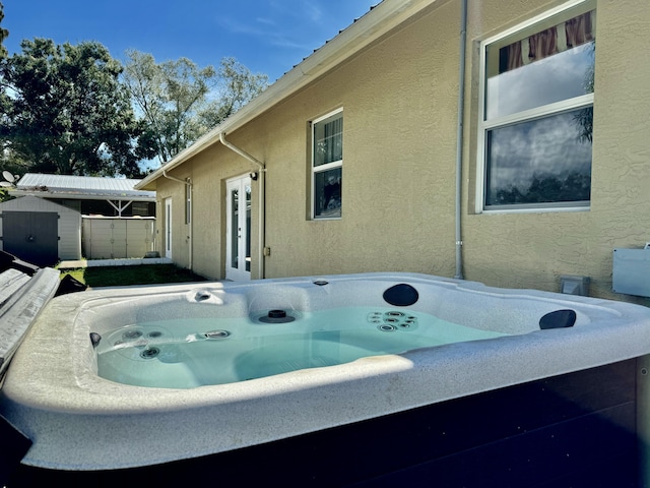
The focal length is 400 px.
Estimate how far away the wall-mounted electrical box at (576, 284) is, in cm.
241.0
